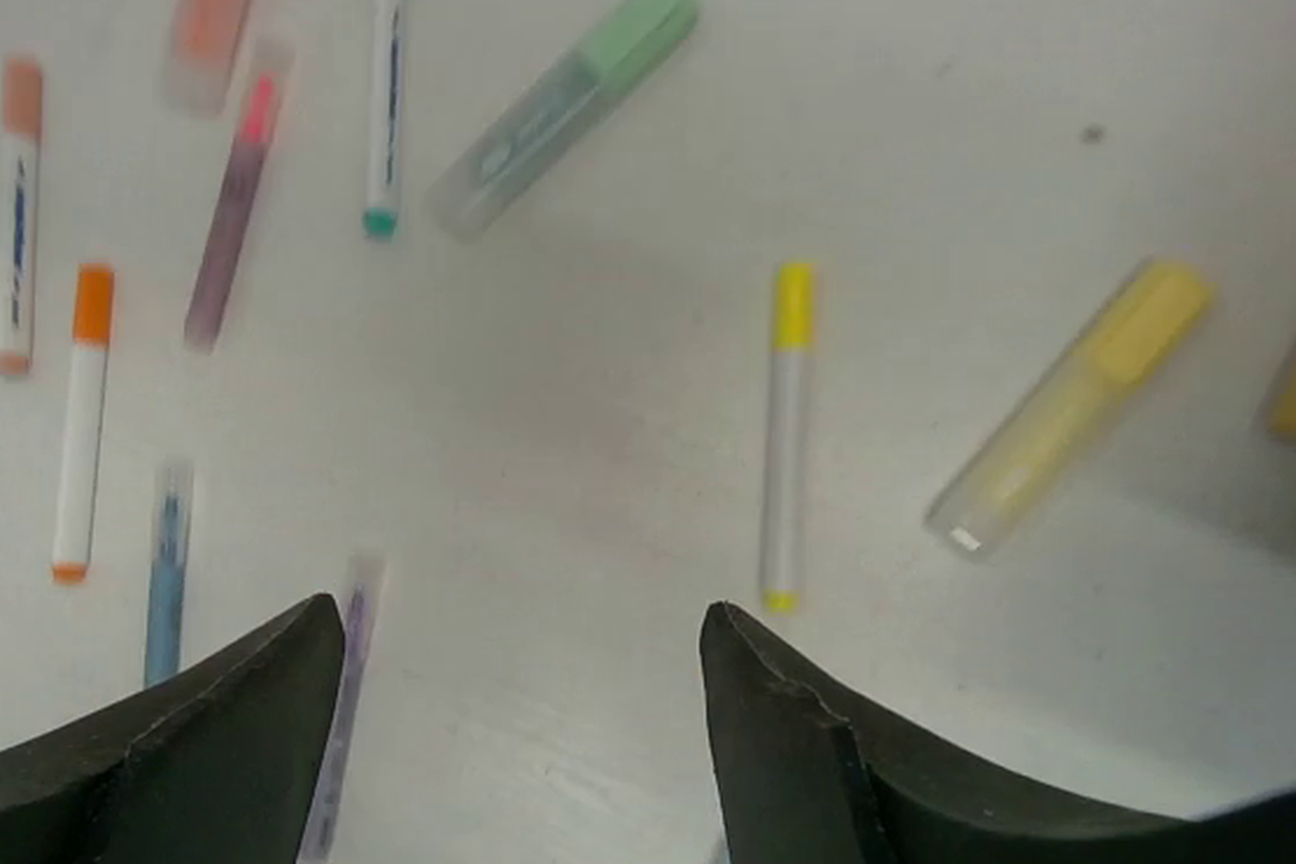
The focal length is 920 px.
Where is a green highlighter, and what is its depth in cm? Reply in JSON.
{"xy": [565, 101], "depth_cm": 32.4}
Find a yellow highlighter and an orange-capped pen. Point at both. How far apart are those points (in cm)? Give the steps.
Yellow highlighter: pixel (1071, 404), depth ≈ 30.7 cm
Orange-capped pen: pixel (82, 422), depth ≈ 35.3 cm
Offset across the image ≈ 35.9 cm
Depth offset = 35.3 − 30.7 = 4.6 cm
Total distance = √(offset across the image² + depth offset²) = √(35.9² + 4.6²) = 36.2 cm
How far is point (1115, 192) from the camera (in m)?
0.314
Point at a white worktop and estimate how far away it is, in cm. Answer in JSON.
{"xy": [583, 413], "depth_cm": 33.6}
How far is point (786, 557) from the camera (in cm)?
32.4
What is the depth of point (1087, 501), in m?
0.316
